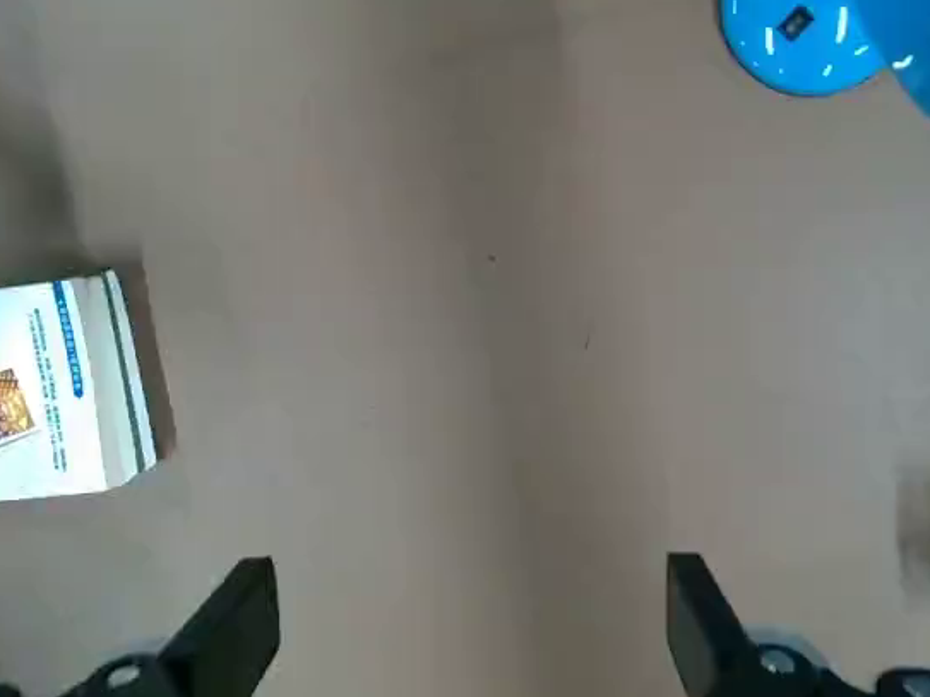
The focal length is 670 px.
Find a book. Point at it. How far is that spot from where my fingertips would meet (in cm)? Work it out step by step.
Where the fingertips would meet: pixel (478, 557), depth ≈ 15.6 cm
Book: pixel (57, 423), depth ≈ 51.5 cm
Ahead = object depth - fingertip depth = 51.5 - 15.6 = 35.9 cm
Right of the fingertips ≈ -34.9 cm
Down from the fingertips ≈ 2.3 cm
Total distance = √(ahead² + right² + down²) = √(35.9² + (-34.9)² + 2.3²) = 50.1 cm
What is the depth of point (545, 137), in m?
0.518
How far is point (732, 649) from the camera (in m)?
0.104
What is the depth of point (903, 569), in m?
0.537
